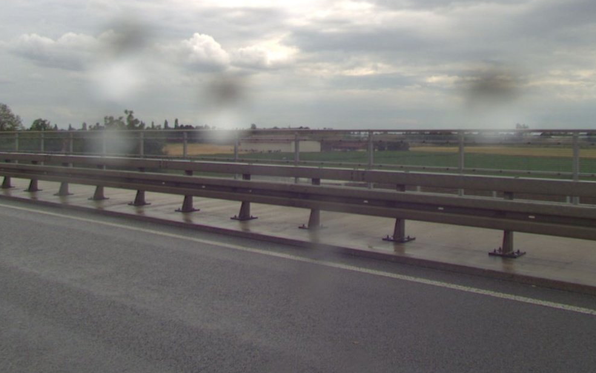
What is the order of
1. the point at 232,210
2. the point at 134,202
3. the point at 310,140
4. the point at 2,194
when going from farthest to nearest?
1. the point at 2,194
2. the point at 310,140
3. the point at 134,202
4. the point at 232,210

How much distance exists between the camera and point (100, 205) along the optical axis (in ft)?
35.9

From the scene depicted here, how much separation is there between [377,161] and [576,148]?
147 inches

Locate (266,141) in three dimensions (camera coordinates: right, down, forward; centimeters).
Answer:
(-69, -96, 1312)

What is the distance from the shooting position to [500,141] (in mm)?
9907

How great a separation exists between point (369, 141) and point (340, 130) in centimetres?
67

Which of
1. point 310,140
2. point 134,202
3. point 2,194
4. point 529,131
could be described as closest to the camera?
point 529,131

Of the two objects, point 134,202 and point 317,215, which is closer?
point 317,215

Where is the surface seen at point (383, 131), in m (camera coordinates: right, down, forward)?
(1.57, -0.99, 11.25)

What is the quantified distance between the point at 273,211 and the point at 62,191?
5154 mm

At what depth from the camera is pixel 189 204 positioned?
996cm

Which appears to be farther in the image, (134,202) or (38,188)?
(38,188)

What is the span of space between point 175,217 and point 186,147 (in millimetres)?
5649

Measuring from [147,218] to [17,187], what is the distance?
23.3 feet

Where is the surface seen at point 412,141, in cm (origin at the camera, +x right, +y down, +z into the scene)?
(204, -79, 1092)

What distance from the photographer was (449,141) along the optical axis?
10.5 metres

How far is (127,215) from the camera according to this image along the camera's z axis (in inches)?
385

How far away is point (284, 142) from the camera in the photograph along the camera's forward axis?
1296cm

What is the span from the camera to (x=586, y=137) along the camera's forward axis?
29.6ft

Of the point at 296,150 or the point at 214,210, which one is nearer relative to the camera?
the point at 214,210

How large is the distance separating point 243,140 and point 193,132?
1673 millimetres

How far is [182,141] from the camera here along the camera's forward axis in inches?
584

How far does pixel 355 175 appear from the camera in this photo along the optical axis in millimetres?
7832
